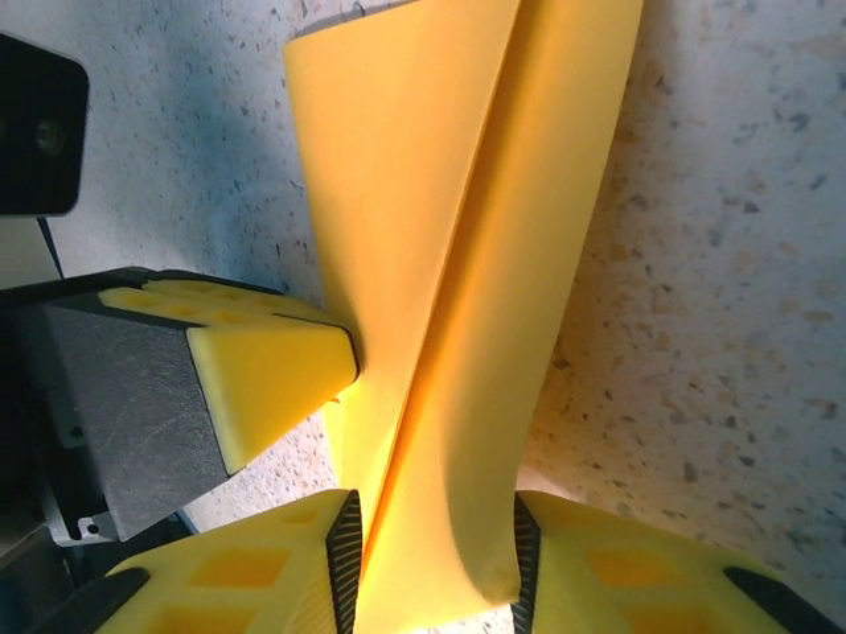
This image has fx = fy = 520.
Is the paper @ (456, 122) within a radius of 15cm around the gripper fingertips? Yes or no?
yes

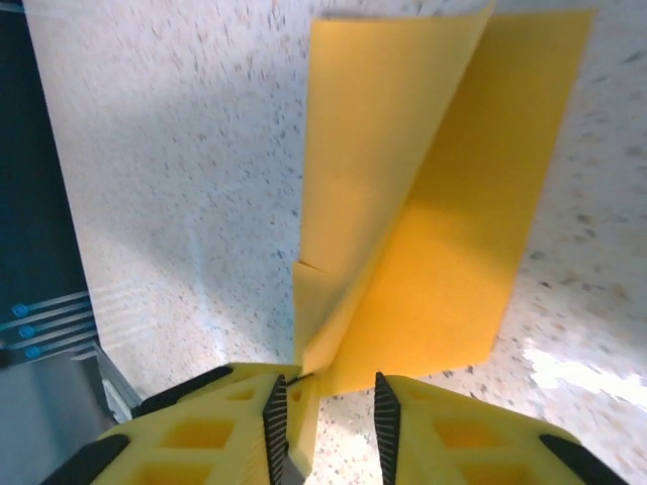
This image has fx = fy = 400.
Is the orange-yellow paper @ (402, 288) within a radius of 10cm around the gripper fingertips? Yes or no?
yes

